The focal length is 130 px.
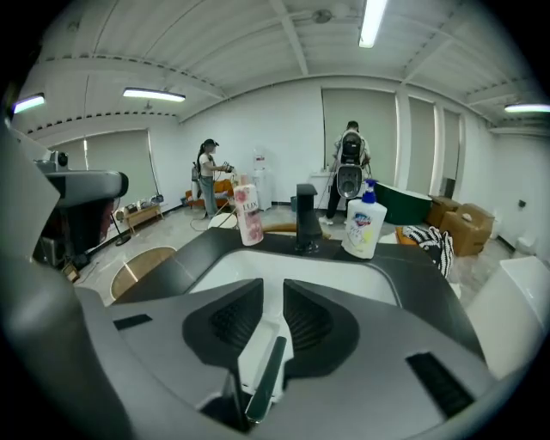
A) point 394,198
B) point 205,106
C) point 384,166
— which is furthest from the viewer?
point 205,106

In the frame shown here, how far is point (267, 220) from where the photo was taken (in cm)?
229.4

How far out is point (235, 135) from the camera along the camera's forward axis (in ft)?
8.599

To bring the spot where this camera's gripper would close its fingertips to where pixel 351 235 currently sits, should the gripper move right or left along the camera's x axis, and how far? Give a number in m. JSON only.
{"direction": "right", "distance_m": 0.195}

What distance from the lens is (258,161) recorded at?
243.9 cm

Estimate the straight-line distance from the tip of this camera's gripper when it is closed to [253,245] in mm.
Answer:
287

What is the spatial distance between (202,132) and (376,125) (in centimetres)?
403.4

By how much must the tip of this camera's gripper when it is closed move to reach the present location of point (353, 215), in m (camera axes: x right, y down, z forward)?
(0.192, -0.059, 0.174)

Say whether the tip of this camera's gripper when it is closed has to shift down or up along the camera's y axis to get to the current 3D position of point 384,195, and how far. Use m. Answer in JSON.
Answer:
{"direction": "up", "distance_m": 0.417}

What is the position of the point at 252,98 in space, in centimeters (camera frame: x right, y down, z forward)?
(-50.5, -256.9, 217.5)

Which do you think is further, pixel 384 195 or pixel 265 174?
pixel 265 174

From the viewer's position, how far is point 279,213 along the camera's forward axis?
2527 millimetres

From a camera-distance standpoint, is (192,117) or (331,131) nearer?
(331,131)

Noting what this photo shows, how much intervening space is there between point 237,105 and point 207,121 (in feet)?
3.171

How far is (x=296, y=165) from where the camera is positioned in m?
2.528

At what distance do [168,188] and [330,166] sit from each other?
13.876 feet

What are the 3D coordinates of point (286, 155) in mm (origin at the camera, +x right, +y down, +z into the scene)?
(223, -1274, 2509)

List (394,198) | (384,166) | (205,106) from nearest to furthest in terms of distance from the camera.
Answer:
1. (394,198)
2. (384,166)
3. (205,106)

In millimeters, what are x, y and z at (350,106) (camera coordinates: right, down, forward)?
(1378, -2072, 1753)

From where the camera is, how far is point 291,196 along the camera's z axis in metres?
2.828

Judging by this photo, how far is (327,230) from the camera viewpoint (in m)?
1.810

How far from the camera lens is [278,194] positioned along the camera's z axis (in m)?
2.903

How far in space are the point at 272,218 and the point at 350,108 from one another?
2.556 metres

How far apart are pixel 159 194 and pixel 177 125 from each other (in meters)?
2.168

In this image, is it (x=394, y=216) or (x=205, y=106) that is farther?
(x=205, y=106)

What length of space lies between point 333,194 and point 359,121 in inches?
62.68

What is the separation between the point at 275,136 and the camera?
2.403 m
